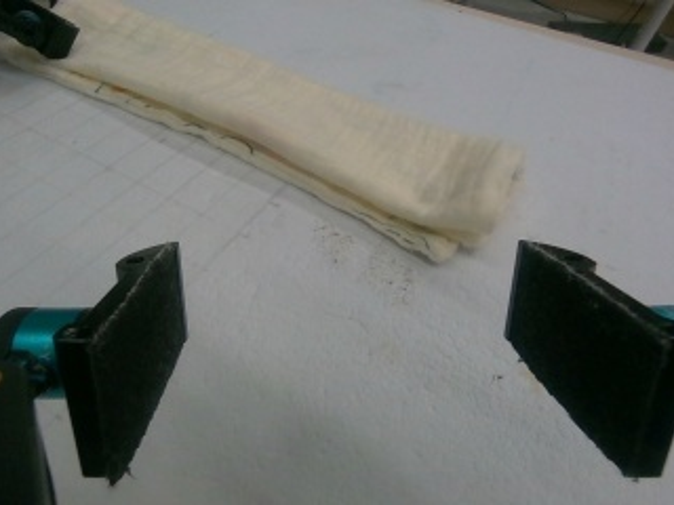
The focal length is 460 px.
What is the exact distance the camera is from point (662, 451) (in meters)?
0.072

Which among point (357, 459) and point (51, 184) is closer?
point (357, 459)

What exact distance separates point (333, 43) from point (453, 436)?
0.277m

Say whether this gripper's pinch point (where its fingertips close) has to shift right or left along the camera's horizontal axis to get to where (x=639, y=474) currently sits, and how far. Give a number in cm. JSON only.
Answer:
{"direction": "right", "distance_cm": 4.7}

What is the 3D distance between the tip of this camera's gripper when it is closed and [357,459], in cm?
6.1

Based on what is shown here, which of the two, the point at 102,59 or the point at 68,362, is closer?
the point at 68,362

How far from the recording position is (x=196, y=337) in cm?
15.9

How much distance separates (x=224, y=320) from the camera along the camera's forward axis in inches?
6.50

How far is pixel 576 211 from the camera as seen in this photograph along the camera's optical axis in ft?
0.756

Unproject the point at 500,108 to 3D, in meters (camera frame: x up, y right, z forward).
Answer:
(0.088, 0.099, 0.288)

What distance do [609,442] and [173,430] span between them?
4.52 inches

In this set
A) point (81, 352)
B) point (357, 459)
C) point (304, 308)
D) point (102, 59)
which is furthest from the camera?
point (102, 59)

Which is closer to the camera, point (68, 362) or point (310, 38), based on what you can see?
point (68, 362)

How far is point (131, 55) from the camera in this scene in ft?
0.834

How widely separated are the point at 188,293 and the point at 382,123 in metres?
0.134

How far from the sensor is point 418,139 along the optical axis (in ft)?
0.763

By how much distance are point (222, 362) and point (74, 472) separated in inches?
2.09

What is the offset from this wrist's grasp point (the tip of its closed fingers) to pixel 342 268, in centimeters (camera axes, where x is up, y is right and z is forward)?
(0.2, 0.3, 7.6)

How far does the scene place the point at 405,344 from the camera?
6.64 inches

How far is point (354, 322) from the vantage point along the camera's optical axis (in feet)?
0.564

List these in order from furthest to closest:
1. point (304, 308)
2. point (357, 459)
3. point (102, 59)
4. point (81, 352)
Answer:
point (102, 59)
point (304, 308)
point (357, 459)
point (81, 352)

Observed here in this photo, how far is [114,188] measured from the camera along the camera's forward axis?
0.670ft

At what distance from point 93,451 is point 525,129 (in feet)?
0.901

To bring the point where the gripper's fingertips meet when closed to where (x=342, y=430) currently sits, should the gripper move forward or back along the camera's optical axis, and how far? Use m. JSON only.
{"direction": "forward", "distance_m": 0.032}

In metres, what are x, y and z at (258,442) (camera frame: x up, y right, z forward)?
(-0.059, -0.025, 0.139)

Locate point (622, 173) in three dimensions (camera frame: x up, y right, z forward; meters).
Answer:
(0.042, 0.151, 0.256)

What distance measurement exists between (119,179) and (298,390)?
133 mm
